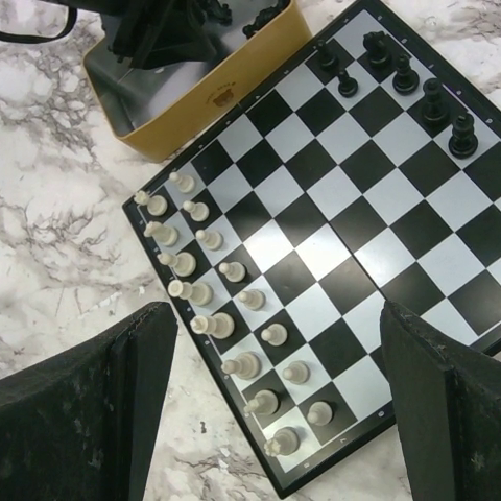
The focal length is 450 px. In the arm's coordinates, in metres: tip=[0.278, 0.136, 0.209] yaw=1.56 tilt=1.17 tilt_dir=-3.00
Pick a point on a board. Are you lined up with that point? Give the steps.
Board: pixel (390, 240)
Where the gripper would land if lowered vertically: (378, 347)
Offset right in the image ≈ 0.016 m
Offset up in the image ≈ 0.072 m
Image right, in the arm's axes = (cos(yaw), sin(yaw)) = (cos(1.56), sin(1.56)) = (0.011, 1.000)
Image up, in the arm's axes = (-sin(yaw), cos(yaw)) = (-1.000, 0.011)
Move = offset right * image right + offset up * image up = 0.016 * (0.011, 1.000) + 0.072 * (-1.000, 0.011) = (-0.072, 0.017) m
Target = tip + move = (0.278, 0.136) + (-0.072, 0.017) = (0.206, 0.153) m
Length of the move = sqrt((-0.072)^2 + 0.017^2) = 0.074 m
Lined up (within 0.02 m)? 0.074 >= 0.02, so no
